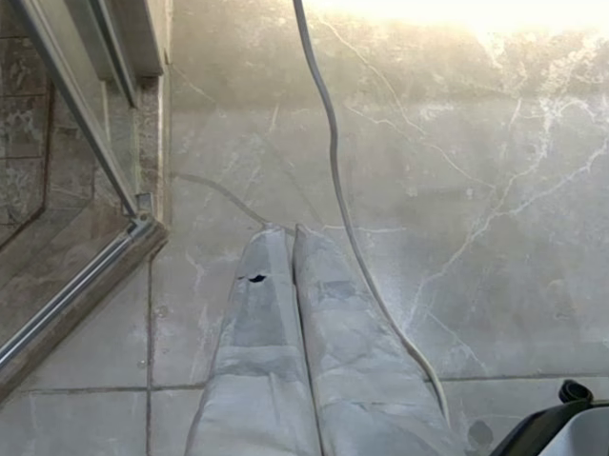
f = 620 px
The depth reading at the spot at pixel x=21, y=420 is 55.8 centimeters.
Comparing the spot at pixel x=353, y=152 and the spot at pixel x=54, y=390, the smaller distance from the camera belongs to the spot at pixel x=54, y=390.
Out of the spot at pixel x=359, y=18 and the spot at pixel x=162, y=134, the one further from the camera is the spot at pixel x=359, y=18.
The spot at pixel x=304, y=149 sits 69.3 centimeters from the camera.
